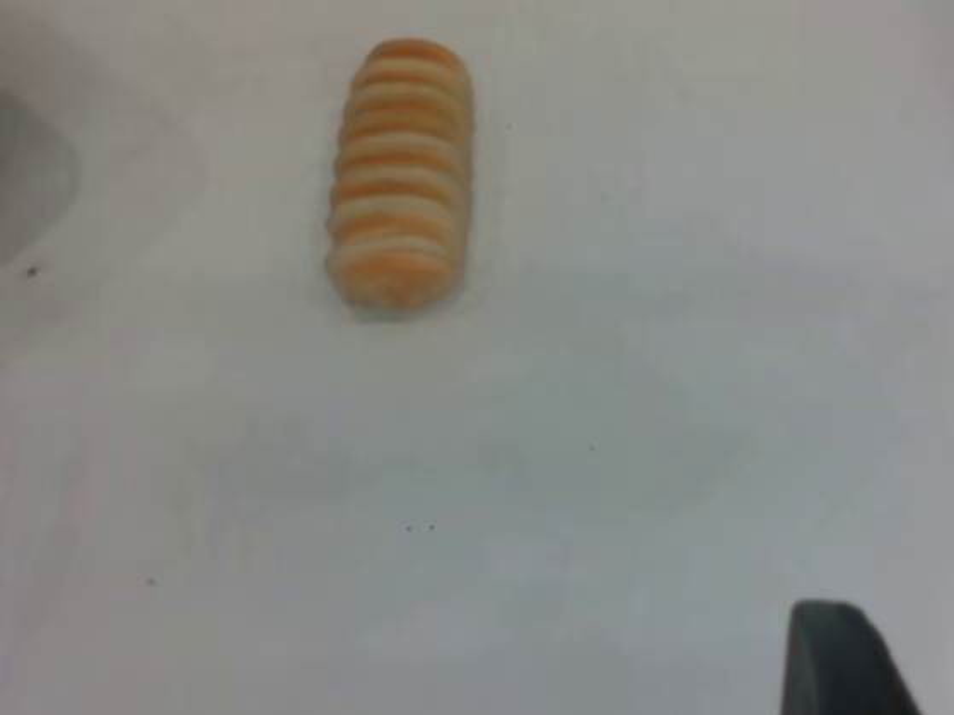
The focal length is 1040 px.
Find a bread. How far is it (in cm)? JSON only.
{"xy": [398, 173], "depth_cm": 47.6}
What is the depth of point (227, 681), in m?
0.412
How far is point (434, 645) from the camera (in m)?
0.420
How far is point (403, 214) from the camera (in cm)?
46.6
